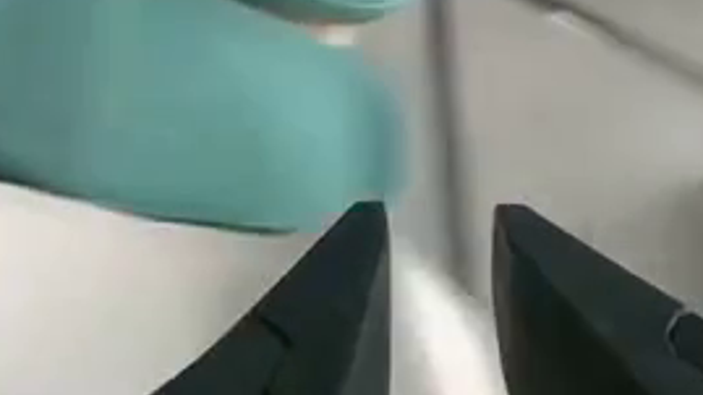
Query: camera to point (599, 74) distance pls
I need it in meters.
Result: 2.46
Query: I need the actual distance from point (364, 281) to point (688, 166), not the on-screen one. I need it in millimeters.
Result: 2769
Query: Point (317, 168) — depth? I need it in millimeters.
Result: 312
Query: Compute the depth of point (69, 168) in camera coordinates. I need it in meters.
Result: 0.23
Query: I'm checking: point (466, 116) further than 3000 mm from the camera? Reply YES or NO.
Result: NO
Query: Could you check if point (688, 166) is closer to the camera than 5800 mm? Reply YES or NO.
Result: YES
